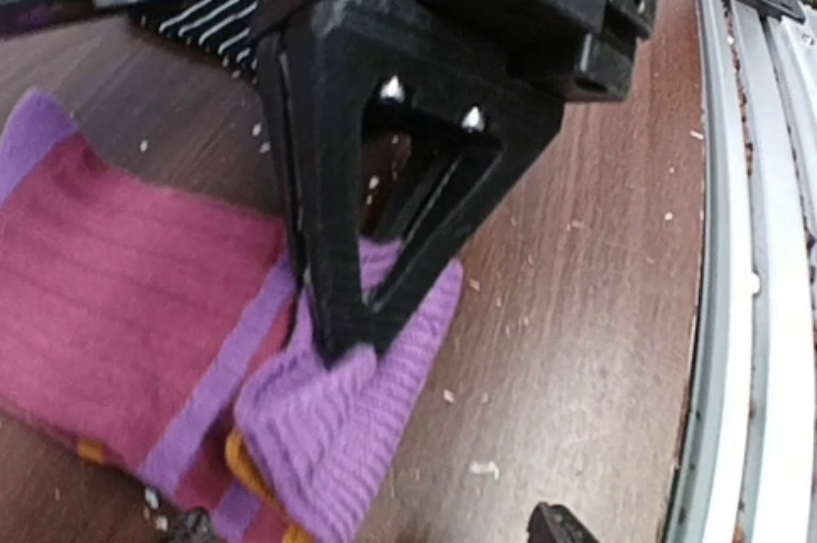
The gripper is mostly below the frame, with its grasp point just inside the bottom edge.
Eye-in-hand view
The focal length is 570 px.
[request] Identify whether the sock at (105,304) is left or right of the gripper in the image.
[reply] left
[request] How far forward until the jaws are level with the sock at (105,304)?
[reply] 6.0 centimeters
